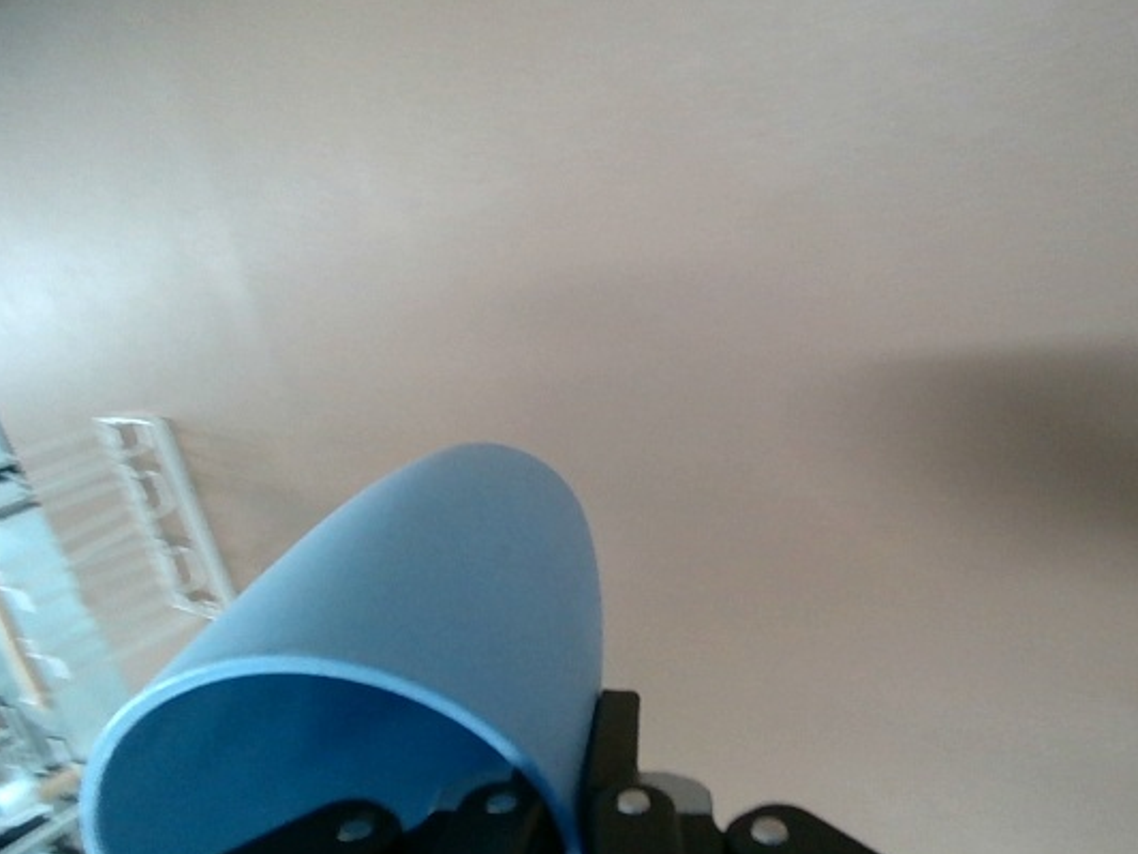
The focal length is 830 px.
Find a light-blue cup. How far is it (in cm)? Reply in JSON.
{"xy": [411, 660], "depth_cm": 11.1}
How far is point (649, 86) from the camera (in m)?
0.36
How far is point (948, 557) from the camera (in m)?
0.36
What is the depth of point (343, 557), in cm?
13.2
